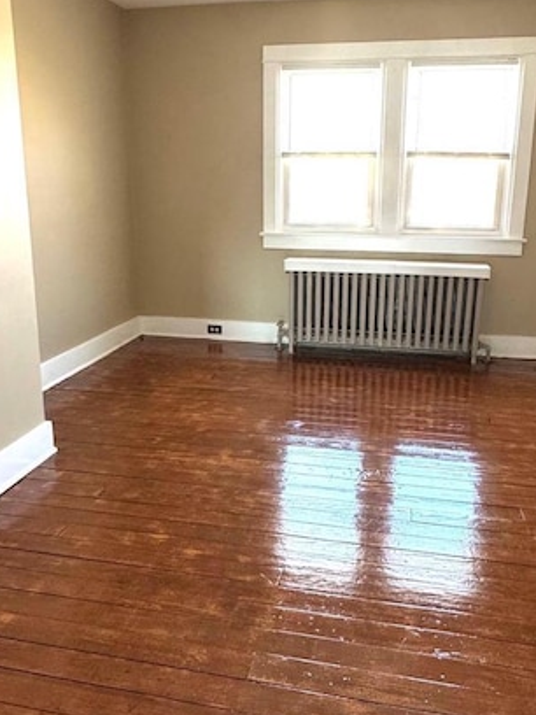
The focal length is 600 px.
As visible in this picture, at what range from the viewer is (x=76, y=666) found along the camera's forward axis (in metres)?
1.74

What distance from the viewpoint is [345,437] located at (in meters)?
3.18

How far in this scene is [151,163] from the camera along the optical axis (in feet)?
15.7

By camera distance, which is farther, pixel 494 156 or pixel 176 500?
pixel 494 156

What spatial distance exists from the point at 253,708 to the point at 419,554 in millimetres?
875

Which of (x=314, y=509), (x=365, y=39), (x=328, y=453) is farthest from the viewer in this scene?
(x=365, y=39)

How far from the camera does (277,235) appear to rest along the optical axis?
15.4 ft

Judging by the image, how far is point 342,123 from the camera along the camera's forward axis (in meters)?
4.45

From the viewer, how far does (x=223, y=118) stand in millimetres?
4567

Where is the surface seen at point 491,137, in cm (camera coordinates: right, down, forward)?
(165, -163, 426)

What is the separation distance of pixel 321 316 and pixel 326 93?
5.56 feet

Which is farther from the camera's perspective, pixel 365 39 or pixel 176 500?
pixel 365 39

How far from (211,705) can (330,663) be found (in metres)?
0.35

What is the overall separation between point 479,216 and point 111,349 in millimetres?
2996

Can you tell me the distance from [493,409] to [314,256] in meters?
1.85

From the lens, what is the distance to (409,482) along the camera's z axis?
107 inches

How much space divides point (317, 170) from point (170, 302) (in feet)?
5.38

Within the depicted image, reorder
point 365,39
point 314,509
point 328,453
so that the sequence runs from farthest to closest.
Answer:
1. point 365,39
2. point 328,453
3. point 314,509

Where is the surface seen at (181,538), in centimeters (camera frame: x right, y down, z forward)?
(-32, 66, 230)

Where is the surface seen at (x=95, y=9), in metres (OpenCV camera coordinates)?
(-1.21, -2.47, 4.11)

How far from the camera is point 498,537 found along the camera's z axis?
91.2 inches

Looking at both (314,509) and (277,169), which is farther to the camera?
(277,169)

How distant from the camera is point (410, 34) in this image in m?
4.10
